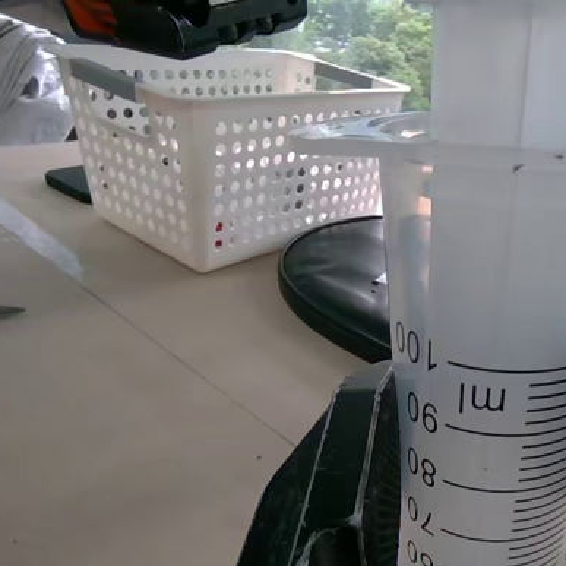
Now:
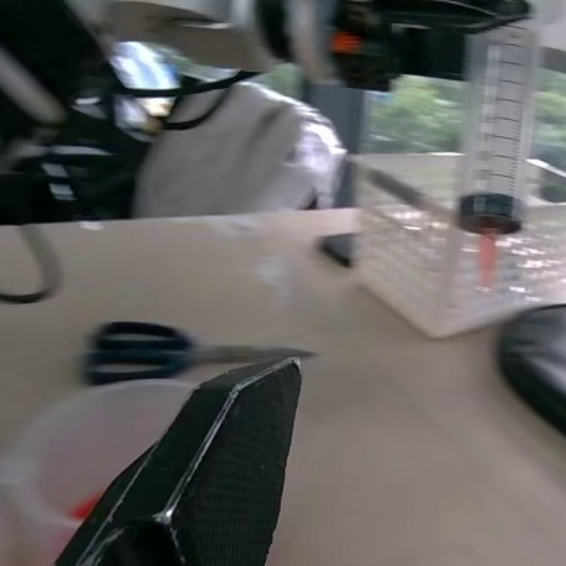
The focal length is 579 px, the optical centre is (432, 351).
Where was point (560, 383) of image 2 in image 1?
[357, 301]
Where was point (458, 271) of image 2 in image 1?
[217, 184]
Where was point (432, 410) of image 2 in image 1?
[193, 357]
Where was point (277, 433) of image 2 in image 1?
on the gripper
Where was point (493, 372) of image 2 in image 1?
[278, 301]
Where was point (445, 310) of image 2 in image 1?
[208, 235]
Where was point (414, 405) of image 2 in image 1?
[168, 355]
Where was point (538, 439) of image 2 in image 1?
[334, 371]
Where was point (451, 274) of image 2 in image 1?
[208, 188]
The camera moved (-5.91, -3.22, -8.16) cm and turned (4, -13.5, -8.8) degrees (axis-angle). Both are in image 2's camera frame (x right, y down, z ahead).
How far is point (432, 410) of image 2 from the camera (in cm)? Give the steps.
Match in image 1: (193, 357)
Lens distortion: small
Corrected for the turn = (193, 357) rotated by (-4, 13.5, 8.8) degrees = (339, 372)
Disparity in x = 339 - 432 = -93 px
Pixels from centre = 339 - 432 = -93 px
Depth = (focal length * move right - pixels from centre * move ahead) / disparity = (579 * (-5.91) - (-93) * (-8.16)) / (-93) = (-3421.89 - 758.88) / (-93) = -4180.77 / (-93) = 45.0 cm
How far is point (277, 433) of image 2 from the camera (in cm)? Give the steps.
Match in image 1: it moves with the camera, so can't triangulate
Depth ~ 9.1 cm
